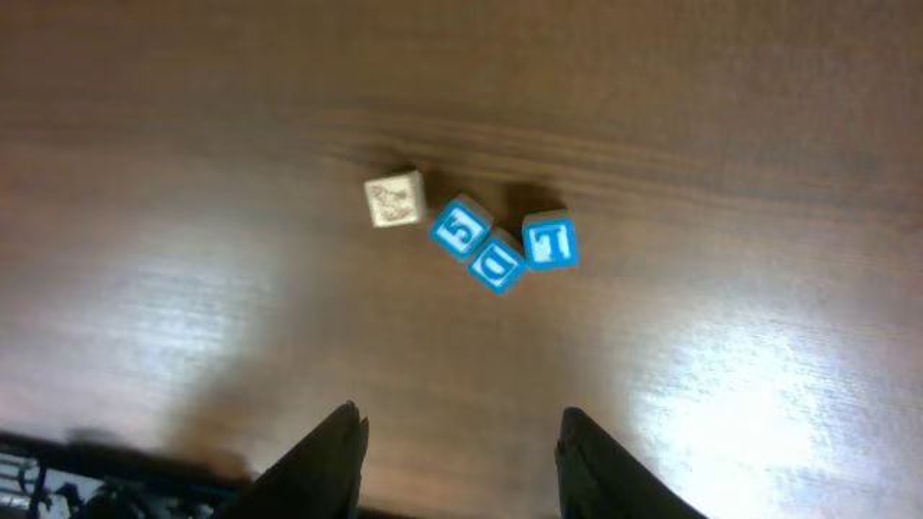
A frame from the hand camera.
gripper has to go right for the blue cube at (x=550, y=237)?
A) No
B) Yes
B)
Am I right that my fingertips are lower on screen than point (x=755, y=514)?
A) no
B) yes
A)
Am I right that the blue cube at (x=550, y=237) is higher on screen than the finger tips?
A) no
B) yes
B)
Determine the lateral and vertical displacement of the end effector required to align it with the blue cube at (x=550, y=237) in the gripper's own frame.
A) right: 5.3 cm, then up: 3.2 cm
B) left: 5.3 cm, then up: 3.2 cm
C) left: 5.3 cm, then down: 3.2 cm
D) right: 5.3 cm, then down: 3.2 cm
D)
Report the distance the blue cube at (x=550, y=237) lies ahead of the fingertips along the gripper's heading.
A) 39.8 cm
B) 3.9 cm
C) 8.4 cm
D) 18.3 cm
D)
